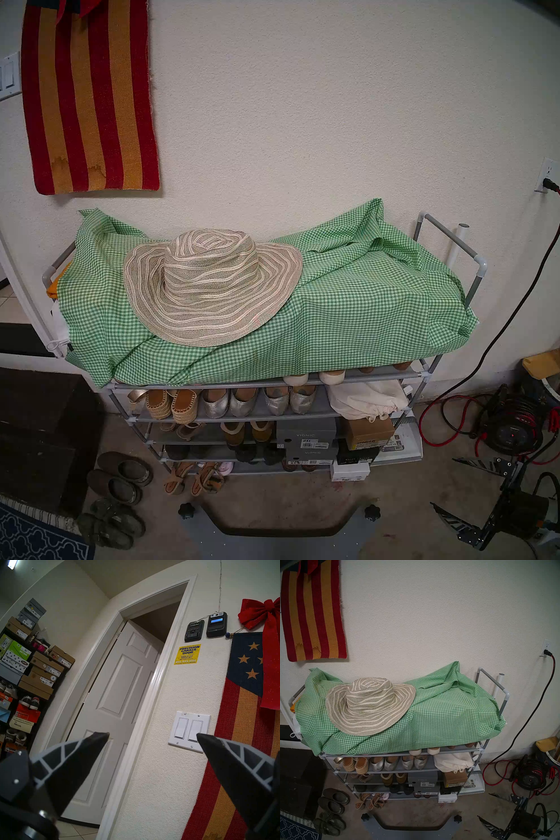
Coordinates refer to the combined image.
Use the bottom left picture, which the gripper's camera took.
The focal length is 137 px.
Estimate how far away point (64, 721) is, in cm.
101.4
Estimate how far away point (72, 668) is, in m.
1.298
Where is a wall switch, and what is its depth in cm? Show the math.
Position in the image: (188, 731)
Edges: (184, 748), (193, 713)
Size in the image = √((193 − 184)² + (748 − 713)²) = 36 px
Physical size ≈ 11.2 cm
Distance = focal length × physical size ÷ size in the image = 137 × 11.2 ÷ 36 = 42.6 cm
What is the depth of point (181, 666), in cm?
56.0
